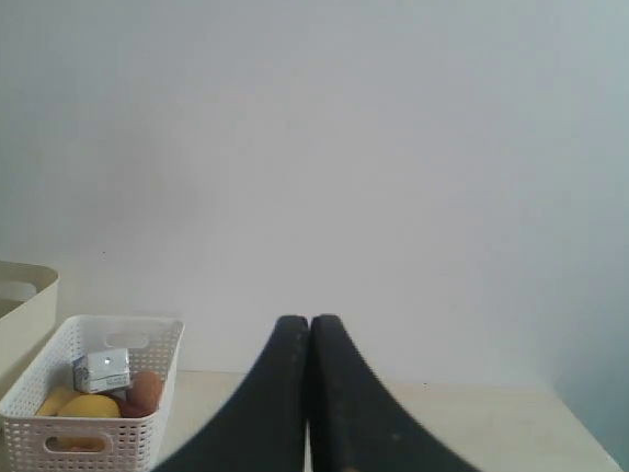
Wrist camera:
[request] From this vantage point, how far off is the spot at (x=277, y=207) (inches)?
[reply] ~27.1 inches
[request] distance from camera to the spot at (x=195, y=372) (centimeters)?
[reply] ~76.0 centimeters
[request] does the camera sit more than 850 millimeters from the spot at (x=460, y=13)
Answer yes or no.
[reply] no
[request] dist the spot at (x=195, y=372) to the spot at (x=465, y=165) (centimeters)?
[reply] ~45.7 centimeters
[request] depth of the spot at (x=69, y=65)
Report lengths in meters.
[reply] ~0.625 meters
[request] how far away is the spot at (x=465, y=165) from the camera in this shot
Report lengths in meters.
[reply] ~0.677 meters
